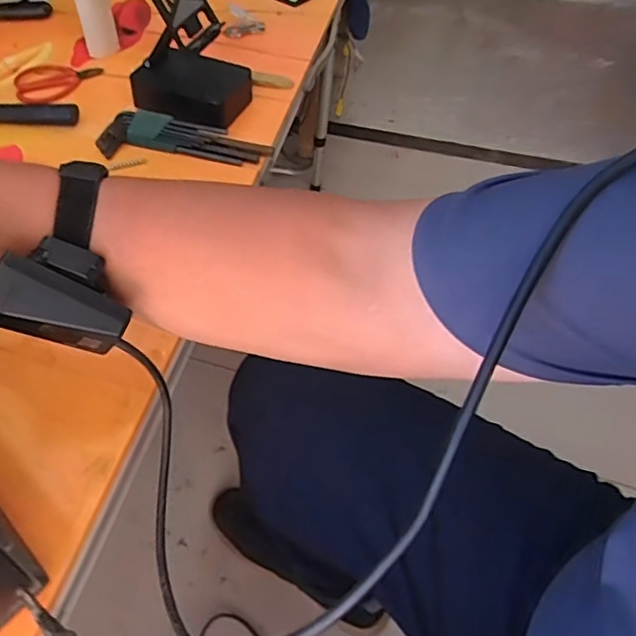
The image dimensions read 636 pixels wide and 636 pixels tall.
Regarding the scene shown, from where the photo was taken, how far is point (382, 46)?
1504 millimetres

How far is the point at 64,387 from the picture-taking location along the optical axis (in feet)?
1.294

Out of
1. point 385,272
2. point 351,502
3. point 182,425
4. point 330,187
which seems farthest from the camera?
point 330,187

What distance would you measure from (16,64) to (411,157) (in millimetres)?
955

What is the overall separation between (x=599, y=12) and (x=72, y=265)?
1760 millimetres

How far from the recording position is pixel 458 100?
141.7 centimetres

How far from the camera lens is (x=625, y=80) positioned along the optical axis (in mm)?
1450

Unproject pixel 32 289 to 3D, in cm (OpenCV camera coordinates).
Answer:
(-13.8, -1.3, 25.9)

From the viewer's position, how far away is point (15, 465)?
36.2 cm

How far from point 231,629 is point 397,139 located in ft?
3.534

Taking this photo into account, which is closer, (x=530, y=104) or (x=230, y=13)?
(x=230, y=13)

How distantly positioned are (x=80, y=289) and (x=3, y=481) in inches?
6.73

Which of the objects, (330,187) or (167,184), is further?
(330,187)

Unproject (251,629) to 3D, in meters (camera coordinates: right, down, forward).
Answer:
(-0.091, 0.398, 0.779)

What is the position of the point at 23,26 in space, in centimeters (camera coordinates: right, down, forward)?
(-40.4, -40.1, 69.7)

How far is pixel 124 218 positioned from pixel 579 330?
0.702 feet

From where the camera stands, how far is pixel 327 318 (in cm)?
29.5

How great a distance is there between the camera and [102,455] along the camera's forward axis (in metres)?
0.371

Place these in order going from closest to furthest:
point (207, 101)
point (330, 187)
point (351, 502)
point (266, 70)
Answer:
point (351, 502) → point (207, 101) → point (266, 70) → point (330, 187)

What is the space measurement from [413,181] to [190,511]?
0.896 meters

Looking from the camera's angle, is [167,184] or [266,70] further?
[266,70]

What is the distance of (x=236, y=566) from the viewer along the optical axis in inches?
31.54

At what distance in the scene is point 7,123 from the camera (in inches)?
21.92
